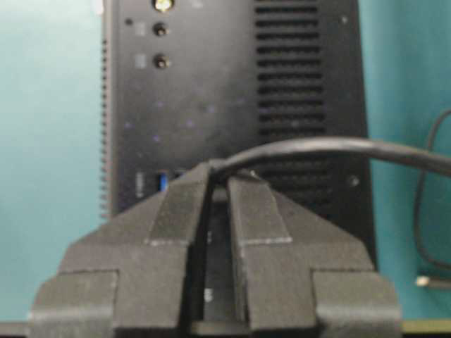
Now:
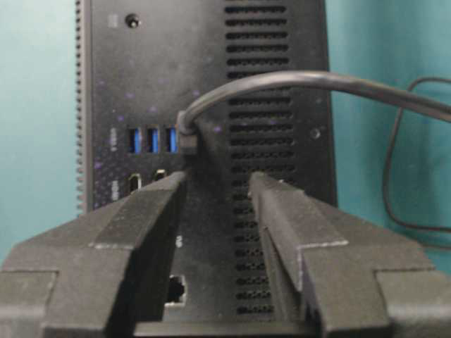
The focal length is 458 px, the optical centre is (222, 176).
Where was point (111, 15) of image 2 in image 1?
[139, 55]
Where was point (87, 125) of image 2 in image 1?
[113, 170]
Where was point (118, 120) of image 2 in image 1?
[145, 164]
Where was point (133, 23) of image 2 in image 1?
[161, 63]
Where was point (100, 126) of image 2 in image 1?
[126, 171]
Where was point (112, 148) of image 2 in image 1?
[138, 195]
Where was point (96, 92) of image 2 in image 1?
[122, 136]
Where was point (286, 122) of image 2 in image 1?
[321, 168]
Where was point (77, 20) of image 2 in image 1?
[104, 60]
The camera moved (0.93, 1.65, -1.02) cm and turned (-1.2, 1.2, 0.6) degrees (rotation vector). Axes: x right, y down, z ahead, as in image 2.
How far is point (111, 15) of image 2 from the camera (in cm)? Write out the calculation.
In image 1: (139, 55)
Lens distortion: small
Without the rotation = (139, 55) rotated by (1.2, -1.2, -0.6) degrees = (127, 45)
Shift in y = 45 − 15 = 30 px
Pixels from centre = 45 − 176 = -131 px
Depth = (focal length × move down − pixels from centre × move ahead) / shift = (458 × 1.65 − (-131) × (-1.02)) / 30 = (755.7 − 133.62) / 30 = 622.08 / 30 = 20.7 cm
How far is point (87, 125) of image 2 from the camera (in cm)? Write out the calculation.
In image 1: (113, 170)
Lens distortion: small
Without the rotation = (113, 170) rotated by (1.2, -1.2, -0.6) degrees = (103, 162)
Shift in y = 162 − 125 = 37 px
Pixels from centre = 162 − 176 = -14 px
Depth = (focal length × move down − pixels from centre × move ahead) / shift = (458 × 1.65 − (-14) × (-1.02)) / 37 = (755.7 − 14.28) / 37 = 741.42 / 37 = 20.0 cm
